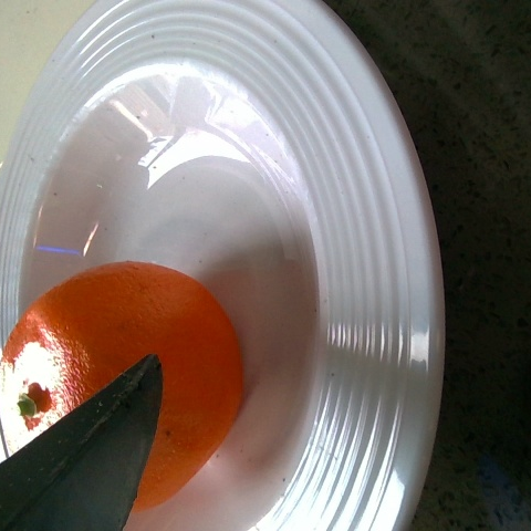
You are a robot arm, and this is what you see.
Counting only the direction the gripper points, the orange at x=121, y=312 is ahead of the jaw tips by 19 millimeters.
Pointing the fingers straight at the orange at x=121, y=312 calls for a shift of 58 millimeters left and 2 millimeters up.
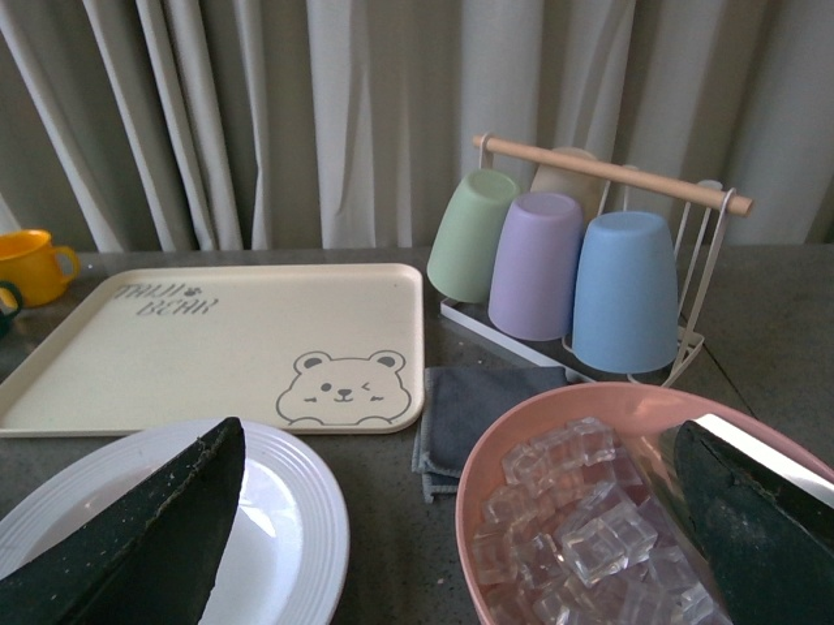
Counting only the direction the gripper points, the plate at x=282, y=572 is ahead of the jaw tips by 114 millimeters.
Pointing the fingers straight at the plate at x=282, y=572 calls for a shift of 89 millimeters left and 215 millimeters down.
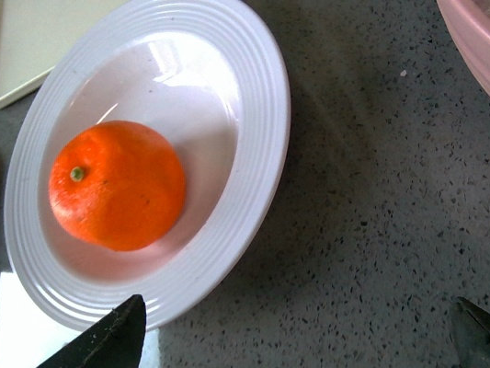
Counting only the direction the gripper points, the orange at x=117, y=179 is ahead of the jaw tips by 92 millimeters.
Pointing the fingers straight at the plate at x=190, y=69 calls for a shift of 57 millimeters left and 39 millimeters up.
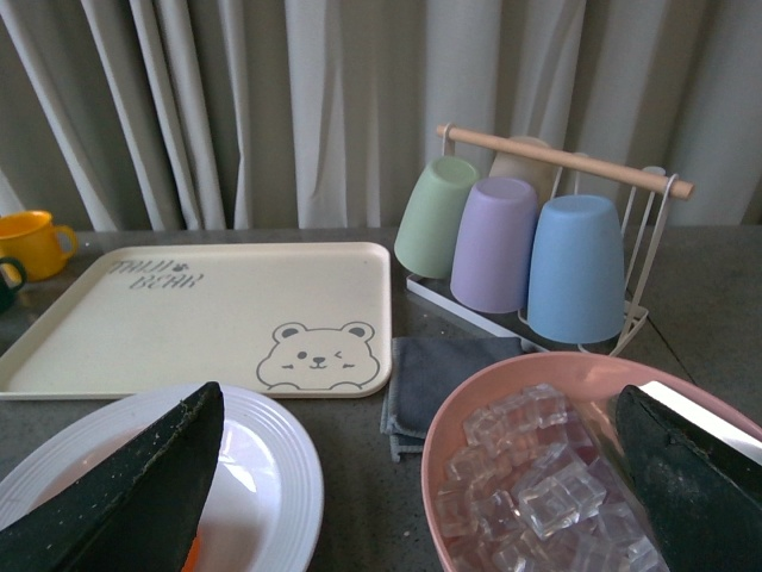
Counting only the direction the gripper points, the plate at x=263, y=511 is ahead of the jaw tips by 122 millimeters.
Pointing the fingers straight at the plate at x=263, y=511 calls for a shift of 87 millimeters left and 215 millimeters down.
